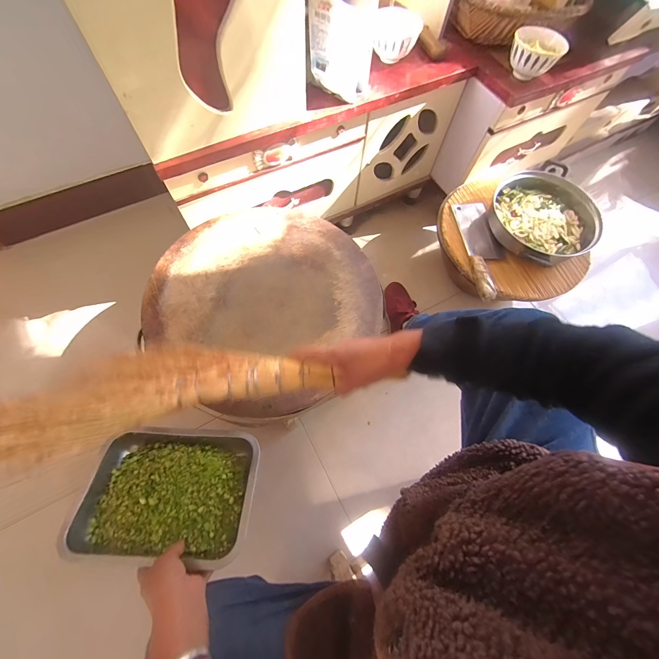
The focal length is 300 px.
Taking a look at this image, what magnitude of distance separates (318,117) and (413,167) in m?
0.461

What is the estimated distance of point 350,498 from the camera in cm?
74.1

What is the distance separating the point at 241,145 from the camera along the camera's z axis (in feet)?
1.961

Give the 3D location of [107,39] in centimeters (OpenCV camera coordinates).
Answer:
(-28.7, -37.6, 39.2)

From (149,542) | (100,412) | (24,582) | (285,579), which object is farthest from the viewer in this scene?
(24,582)

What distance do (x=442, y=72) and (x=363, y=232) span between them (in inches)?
18.27

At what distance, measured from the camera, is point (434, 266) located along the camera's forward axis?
0.998 m

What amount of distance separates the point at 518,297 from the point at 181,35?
826mm

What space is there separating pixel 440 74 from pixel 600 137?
2.967 feet

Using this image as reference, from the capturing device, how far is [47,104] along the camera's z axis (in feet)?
2.648

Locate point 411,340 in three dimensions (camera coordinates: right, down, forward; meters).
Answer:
(0.091, 0.012, 0.334)

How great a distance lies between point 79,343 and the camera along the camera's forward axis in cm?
88.8

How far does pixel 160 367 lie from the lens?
1.305ft

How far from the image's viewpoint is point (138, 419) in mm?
339

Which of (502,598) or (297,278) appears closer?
(502,598)

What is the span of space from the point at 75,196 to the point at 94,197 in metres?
0.050

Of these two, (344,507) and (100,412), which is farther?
(344,507)

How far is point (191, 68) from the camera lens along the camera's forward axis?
0.465 m

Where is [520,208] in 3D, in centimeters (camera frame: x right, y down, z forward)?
(51.4, -32.5, 81.4)

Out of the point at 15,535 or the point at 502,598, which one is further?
the point at 15,535

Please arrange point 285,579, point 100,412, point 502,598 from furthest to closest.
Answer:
point 285,579
point 100,412
point 502,598

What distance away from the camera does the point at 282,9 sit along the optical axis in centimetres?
46.0

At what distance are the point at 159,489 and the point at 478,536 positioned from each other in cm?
45.9
